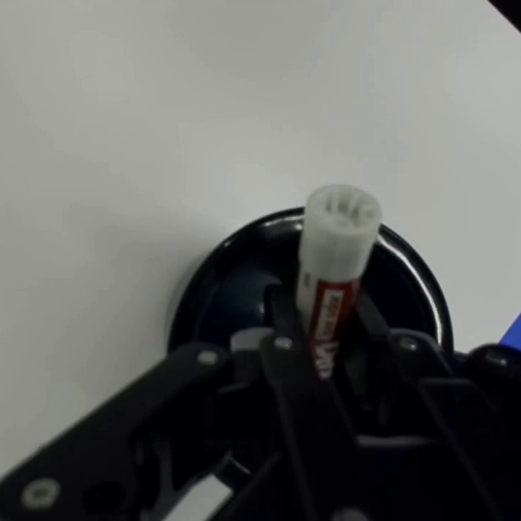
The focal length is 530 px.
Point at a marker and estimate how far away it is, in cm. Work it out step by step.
Pixel: (339, 243)
Opposite edges: (298, 275), (359, 284)
Size in the image = √((359 - 298)² + (284 - 275)²) = 62 px
Real size ≈ 1.6 cm
Distance from the camera = focal length × real size / size in the image = 530 × 1.6 / 62 = 13.7 cm
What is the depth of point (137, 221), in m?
0.272
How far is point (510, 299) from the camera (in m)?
0.303
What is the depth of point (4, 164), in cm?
26.3
